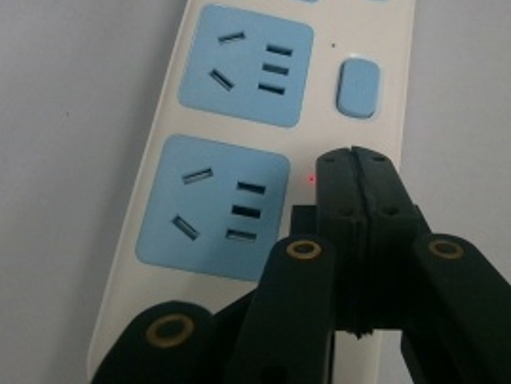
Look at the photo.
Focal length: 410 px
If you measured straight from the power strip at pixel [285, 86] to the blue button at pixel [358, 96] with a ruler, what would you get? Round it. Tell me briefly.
About 2 cm, straight-line.
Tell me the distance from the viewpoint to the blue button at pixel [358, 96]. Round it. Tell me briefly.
Estimated at 12 cm.
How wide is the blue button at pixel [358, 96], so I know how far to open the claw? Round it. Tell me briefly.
roughly 1 cm
